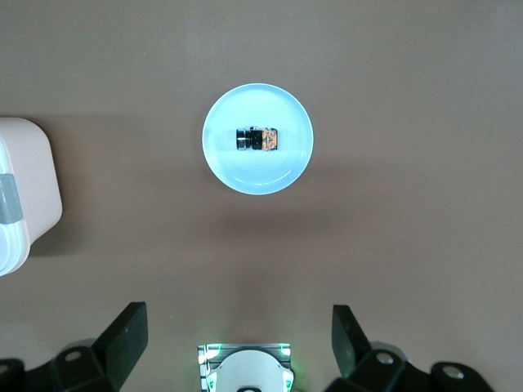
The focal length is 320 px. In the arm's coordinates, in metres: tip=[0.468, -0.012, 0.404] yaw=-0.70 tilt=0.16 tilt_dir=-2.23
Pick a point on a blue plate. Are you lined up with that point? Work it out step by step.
Blue plate: at (253, 171)
Spot straight below the gripper: (253, 169)
Gap right in the picture ≈ 0.001 m
Gap up in the picture ≈ -0.006 m
Picture right, in the arm's axes = (cos(yaw), sin(yaw)) = (cos(-0.70), sin(-0.70)) = (0.765, -0.644)
Picture up, in the arm's axes = (-sin(yaw), cos(yaw)) = (0.644, 0.765)
Move = gap right × picture right + gap up × picture up = 0.001 × (0.765, -0.644) + (-0.006) × (0.644, 0.765) = (-0.003, -0.005) m
Target = tip + move = (0.468, -0.012) + (-0.003, -0.005) = (0.465, -0.017) m
Distance to move = √((-0.003)² + (-0.005)²) = 0.006 m
Lined up (within 0.02 m)? 0.006 < 0.02, so yes
